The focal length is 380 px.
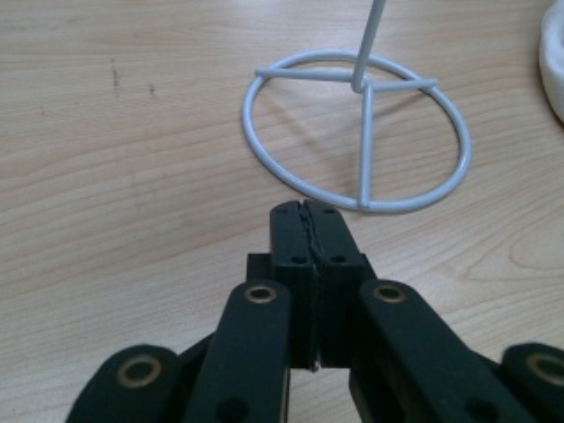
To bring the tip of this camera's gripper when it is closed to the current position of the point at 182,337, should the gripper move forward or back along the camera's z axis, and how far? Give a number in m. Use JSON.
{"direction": "forward", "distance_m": 0.035}

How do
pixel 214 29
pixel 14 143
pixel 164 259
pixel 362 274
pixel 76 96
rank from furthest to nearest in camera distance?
pixel 214 29, pixel 76 96, pixel 14 143, pixel 164 259, pixel 362 274

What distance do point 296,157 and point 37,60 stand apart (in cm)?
17.9

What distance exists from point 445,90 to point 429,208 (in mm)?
107

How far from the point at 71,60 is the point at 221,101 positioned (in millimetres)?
104

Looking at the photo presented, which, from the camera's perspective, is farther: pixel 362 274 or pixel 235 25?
pixel 235 25

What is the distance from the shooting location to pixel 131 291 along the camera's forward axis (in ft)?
0.512

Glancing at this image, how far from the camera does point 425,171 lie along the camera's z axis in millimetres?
218

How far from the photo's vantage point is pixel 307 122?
229 mm

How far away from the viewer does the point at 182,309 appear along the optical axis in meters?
0.155

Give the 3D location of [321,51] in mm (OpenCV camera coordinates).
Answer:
(27, -110, 265)

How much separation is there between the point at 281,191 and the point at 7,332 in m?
0.132

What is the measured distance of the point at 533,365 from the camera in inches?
2.31

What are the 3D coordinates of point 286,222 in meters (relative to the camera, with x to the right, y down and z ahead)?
(0.001, 0.003, 0.097)

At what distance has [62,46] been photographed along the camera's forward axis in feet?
0.801

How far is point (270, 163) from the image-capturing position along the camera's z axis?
201 millimetres

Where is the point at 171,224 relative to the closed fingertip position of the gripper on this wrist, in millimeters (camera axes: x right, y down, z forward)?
(-56, 0, 64)

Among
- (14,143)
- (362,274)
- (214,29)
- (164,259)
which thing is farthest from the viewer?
(214,29)

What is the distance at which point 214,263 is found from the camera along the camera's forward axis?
6.63 inches

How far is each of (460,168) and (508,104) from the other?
8.6 cm

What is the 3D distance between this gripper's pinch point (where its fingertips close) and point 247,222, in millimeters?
73

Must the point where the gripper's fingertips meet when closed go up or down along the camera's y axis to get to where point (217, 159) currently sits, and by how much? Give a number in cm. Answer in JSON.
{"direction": "up", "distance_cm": 3.4}

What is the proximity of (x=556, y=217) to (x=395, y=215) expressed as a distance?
0.290 feet

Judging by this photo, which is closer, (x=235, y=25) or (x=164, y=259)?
(x=164, y=259)

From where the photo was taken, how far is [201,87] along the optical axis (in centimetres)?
23.6

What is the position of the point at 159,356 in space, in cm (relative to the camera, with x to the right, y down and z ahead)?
(-2.0, 2.3, 5.9)

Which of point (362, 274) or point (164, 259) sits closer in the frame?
point (362, 274)
